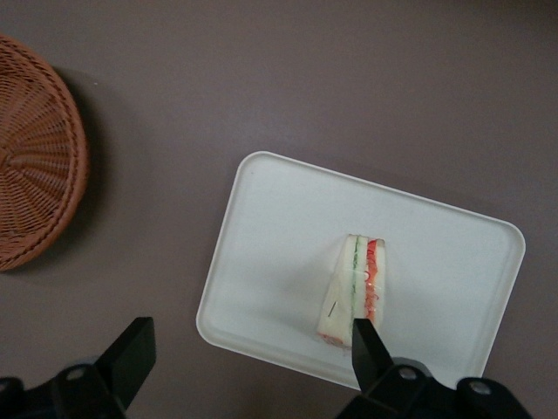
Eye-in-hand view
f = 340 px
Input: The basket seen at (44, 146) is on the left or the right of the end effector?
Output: left
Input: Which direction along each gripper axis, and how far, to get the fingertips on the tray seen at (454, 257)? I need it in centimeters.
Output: right: 23.7, down: 4.9, forward: 26.4
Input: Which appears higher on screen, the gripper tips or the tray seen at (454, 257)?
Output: the tray seen at (454, 257)
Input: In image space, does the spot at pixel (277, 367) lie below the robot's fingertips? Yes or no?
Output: yes
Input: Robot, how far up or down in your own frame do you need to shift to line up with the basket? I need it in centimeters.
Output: up: 9.4
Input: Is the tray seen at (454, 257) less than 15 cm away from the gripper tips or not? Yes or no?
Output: no
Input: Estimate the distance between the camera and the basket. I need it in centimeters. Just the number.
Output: 44.3
